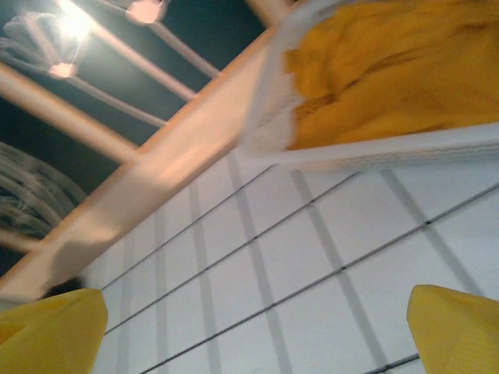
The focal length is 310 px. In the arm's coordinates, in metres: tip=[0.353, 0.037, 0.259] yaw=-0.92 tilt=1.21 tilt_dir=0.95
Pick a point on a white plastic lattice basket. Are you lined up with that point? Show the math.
White plastic lattice basket: at (374, 152)
Spot straight below the gripper: below the picture
Offset right in the picture: about 0.023 m
Offset up in the picture: about 0.152 m
Picture right, in the arm's axes = (cos(yaw), sin(yaw)) = (cos(-0.92), sin(-0.92)) = (0.606, -0.796)
Picture up, in the arm's axes = (-sin(yaw), cos(yaw)) = (0.796, 0.606)
Move = offset right * picture right + offset up * picture up = 0.023 * (0.606, -0.796) + 0.152 * (0.796, 0.606) = (0.135, 0.074) m
Target = tip + move = (0.353, 0.037) + (0.135, 0.074) = (0.488, 0.111) m
Length of the move = sqrt(0.135^2 + 0.074^2) = 0.154 m
Lined up (within 0.02 m)? 0.154 >= 0.02, so no
